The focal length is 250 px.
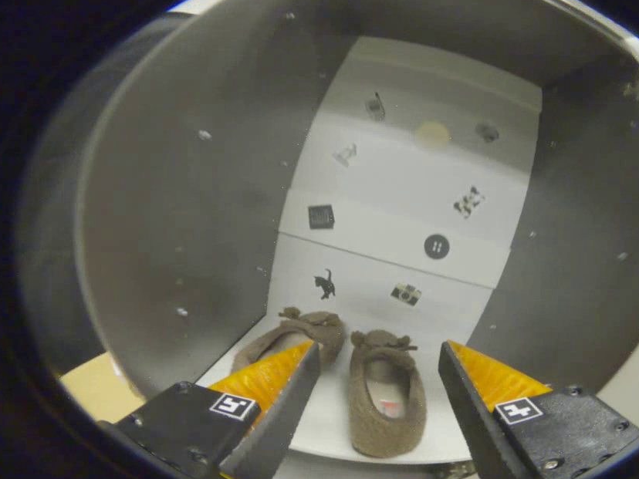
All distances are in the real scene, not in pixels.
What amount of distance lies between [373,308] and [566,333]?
0.885ft

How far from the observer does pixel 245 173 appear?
236mm

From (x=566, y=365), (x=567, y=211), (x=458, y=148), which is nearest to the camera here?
(x=566, y=365)

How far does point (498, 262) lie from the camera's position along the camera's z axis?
29.3 centimetres

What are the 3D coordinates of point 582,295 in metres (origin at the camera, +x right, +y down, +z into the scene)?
(0.234, 0.058, 0.122)

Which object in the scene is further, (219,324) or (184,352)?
(219,324)

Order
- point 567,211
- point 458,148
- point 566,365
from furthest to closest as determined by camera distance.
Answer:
point 458,148 → point 567,211 → point 566,365

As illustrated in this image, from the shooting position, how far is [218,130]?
170mm

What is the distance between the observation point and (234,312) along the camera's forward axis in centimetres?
29.3

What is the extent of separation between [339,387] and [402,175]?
13.00 inches

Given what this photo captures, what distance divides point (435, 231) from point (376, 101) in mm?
247

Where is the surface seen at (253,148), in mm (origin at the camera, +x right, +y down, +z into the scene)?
(-71, -103, 229)

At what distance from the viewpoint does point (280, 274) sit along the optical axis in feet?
1.261

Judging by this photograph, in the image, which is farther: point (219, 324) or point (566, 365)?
point (219, 324)

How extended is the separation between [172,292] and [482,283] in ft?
1.269

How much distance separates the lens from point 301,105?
27.4 centimetres

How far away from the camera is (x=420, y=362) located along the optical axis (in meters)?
0.324

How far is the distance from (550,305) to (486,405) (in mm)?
202

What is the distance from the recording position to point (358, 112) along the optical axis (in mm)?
326

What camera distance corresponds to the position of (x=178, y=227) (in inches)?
6.76

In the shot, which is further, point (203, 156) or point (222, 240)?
point (222, 240)

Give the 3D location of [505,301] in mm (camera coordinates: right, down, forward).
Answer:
(248, 98, 258)

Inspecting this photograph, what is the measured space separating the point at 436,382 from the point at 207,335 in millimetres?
314
